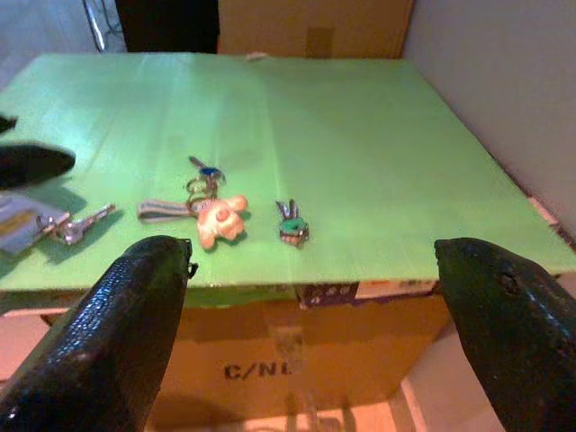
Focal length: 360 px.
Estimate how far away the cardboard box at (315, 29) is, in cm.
55.7
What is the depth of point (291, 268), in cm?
27.7
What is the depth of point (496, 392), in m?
0.076
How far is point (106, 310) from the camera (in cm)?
6.2
